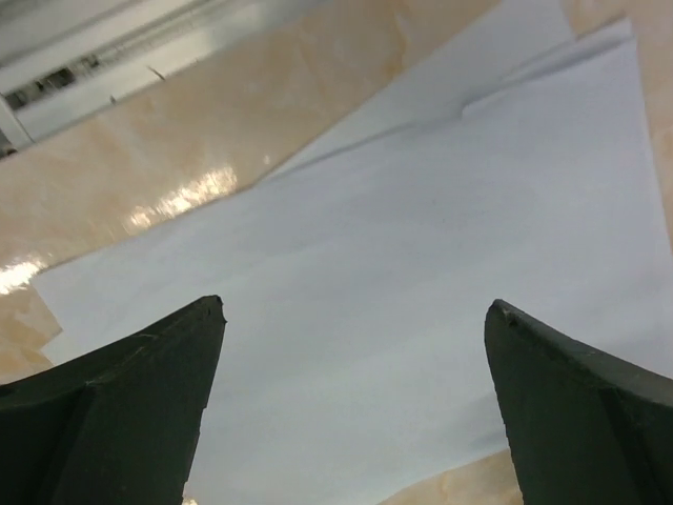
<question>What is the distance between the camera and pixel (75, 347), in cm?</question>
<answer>Around 24.2 centimeters.</answer>
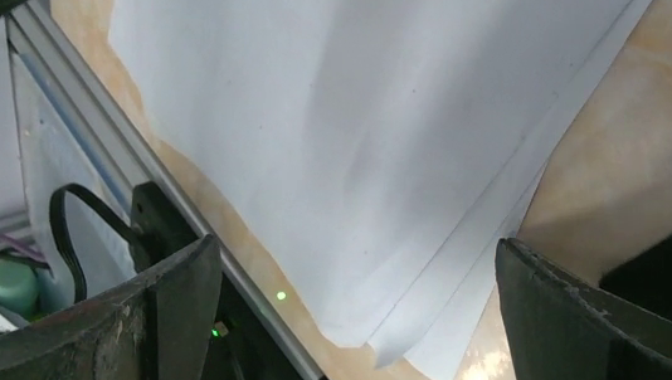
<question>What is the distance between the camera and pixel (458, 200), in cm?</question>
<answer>Around 15.4 centimeters.</answer>
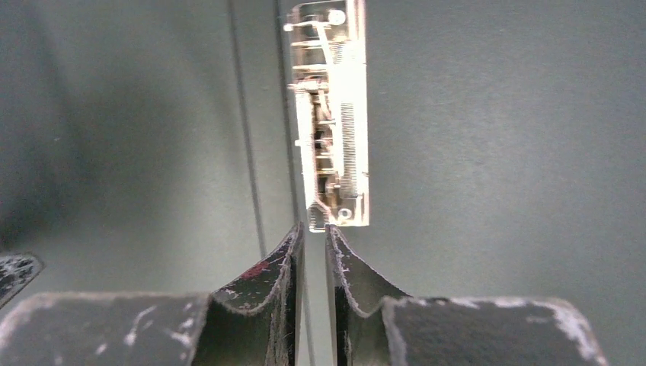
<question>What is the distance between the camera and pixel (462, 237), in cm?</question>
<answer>Around 16.3 centimeters.</answer>
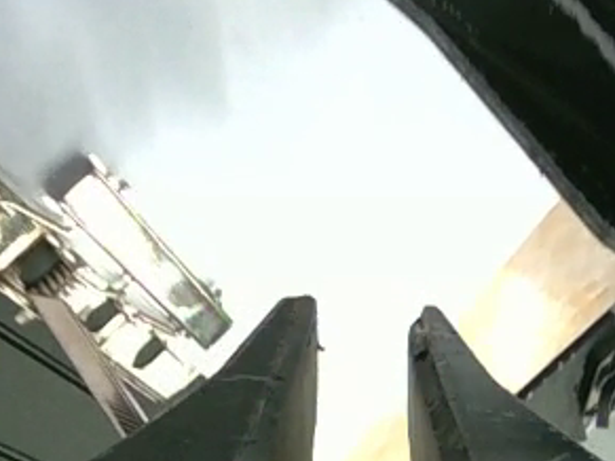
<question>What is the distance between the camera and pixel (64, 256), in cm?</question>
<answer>Around 17.2 centimeters.</answer>
